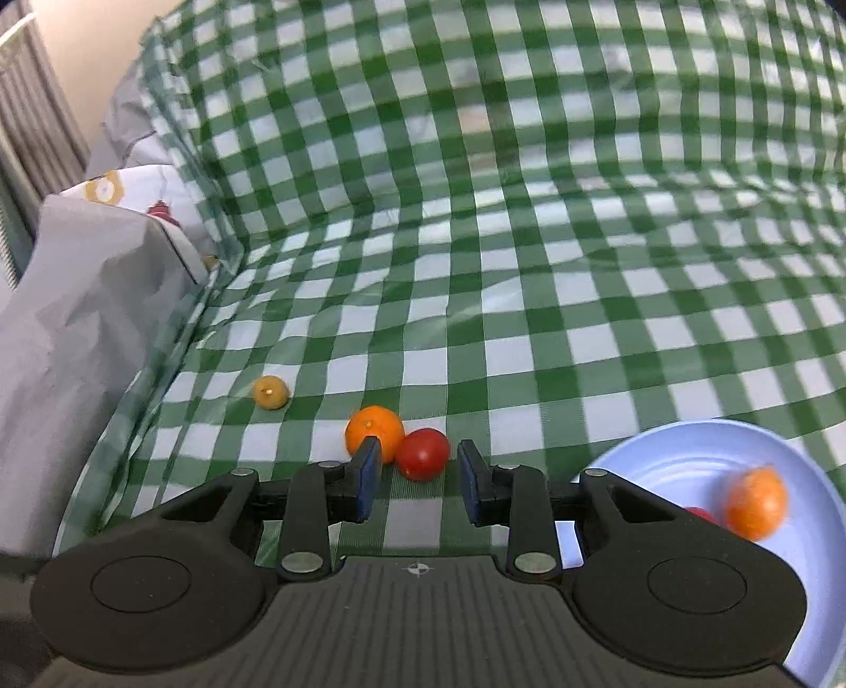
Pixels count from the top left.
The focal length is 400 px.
Input: what move in the camera's directions, left/right, up/down and forward/back, gets the light blue plate located at (688, 462) to where the red cherry tomato located at (424, 450) is?
Output: 14.5 cm to the left, 0.5 cm up and 4.7 cm forward.
Input: Along the horizontal axis of the image, is the green checked cloth located at (548, 233) left or right of the light blue plate located at (688, 462)?
Output: Left.
Input: Suppose the fingers open to 1 cm. Is the red cherry tomato located at (424, 450) narrow enough to slip between them? Answer yes or no.
Output: No.
Input: In the photo, compared with the red cherry tomato located at (424, 450), is the green checked cloth located at (548, 233) down or up?
Output: Up.
Input: Depth check: is the green checked cloth located at (548, 233) closer to or farther from the camera than the red cherry tomato located at (424, 450) is? Answer closer or farther.
Output: Farther.
